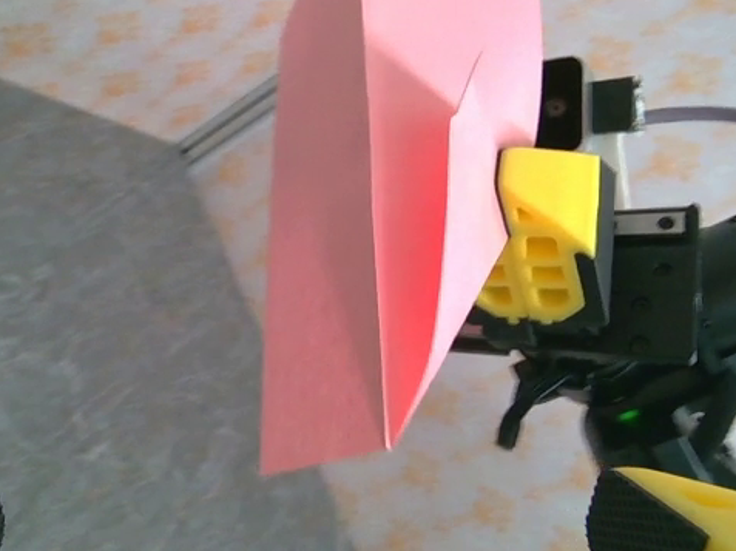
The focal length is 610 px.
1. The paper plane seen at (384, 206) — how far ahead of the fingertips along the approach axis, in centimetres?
6.5 cm
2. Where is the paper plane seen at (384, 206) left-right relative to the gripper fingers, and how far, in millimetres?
21 mm right
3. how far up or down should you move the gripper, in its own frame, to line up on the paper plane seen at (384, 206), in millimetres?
23 mm up
